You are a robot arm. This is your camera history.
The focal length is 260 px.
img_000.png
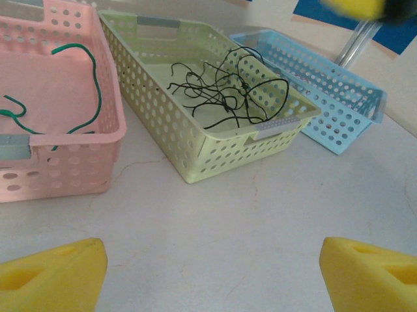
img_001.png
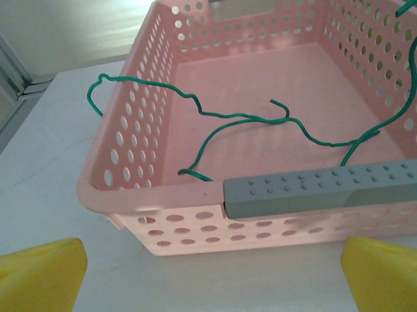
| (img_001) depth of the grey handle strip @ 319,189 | 9 cm |
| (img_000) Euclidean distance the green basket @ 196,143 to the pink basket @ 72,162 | 11 cm |
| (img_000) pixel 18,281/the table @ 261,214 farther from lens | the table @ 261,214 |
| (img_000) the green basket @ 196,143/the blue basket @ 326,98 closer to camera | the green basket |
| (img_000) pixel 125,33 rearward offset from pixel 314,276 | 14 cm |
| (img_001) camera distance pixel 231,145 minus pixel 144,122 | 3 cm |
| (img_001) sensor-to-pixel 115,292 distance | 16 cm |
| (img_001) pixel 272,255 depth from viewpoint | 16 cm |
